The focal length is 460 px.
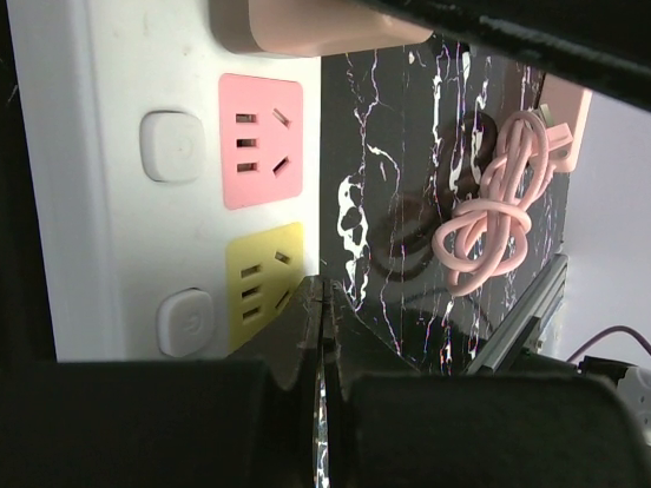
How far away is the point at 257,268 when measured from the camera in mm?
135

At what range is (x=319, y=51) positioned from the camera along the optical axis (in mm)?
101

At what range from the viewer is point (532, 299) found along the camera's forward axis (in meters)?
0.607

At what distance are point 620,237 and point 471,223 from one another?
526 mm

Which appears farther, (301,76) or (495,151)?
(495,151)

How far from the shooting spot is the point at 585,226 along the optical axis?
2.386ft

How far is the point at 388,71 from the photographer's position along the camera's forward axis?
231mm

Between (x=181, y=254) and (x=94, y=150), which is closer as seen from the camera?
(x=94, y=150)

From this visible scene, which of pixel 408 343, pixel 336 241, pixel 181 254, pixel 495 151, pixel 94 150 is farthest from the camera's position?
pixel 495 151

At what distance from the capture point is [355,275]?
0.235 metres

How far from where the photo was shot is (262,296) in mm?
138

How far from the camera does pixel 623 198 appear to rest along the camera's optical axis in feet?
2.235

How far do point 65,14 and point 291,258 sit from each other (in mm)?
87

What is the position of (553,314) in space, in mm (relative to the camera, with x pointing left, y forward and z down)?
(-359, 718, 110)

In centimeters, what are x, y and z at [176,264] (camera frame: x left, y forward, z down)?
(3.6, 11.0, 0.5)

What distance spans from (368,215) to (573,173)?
60.3 cm

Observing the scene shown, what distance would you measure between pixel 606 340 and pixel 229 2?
85.8 cm

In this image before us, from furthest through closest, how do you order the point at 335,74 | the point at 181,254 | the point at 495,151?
the point at 495,151 > the point at 335,74 > the point at 181,254

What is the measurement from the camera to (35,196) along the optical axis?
0.103 m

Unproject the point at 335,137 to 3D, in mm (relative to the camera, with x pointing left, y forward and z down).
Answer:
(-4, 204, -48)

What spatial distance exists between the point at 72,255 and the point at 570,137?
362mm

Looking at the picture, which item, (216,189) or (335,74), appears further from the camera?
(335,74)

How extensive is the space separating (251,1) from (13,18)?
4.9 centimetres
